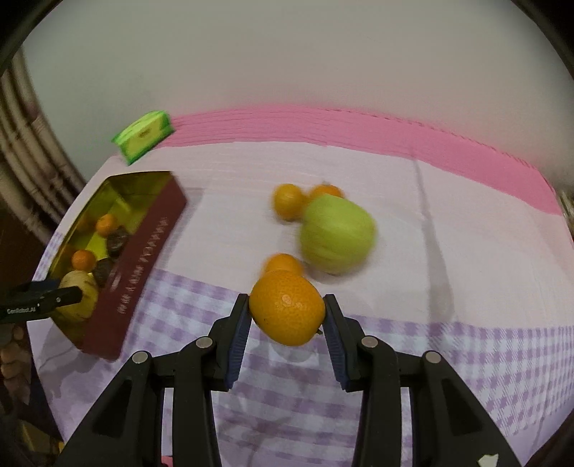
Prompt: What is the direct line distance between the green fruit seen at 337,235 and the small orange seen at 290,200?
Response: The distance is about 7.8 cm.

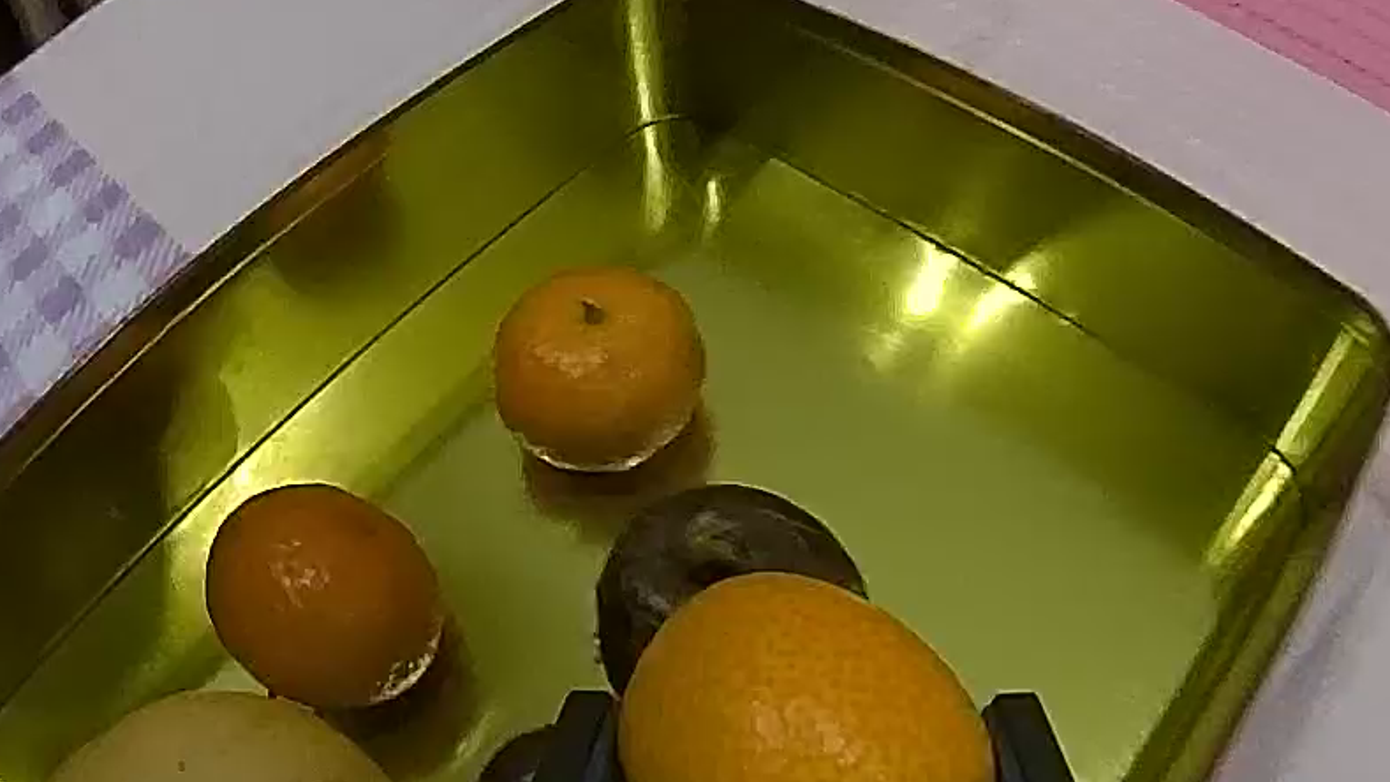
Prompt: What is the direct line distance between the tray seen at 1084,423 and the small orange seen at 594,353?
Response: The distance is about 9.4 cm.

